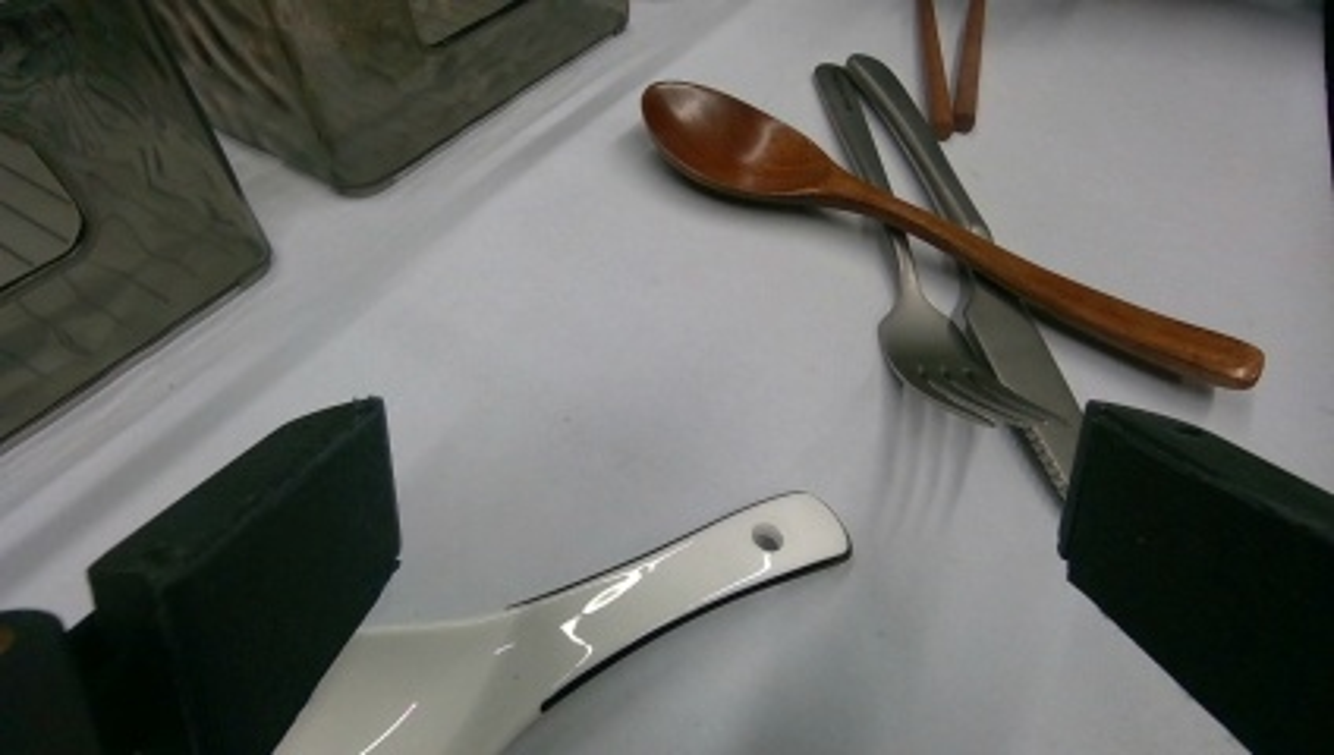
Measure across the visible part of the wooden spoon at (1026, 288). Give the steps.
Physical size ~ 17.8 cm
Edges: (642, 104), (1238, 389)
Size in the image = sqrt((1238 - 642)**2 + (389 - 104)**2) = 661 px
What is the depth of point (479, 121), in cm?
23.5
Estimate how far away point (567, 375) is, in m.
0.17
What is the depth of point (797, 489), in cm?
15.2
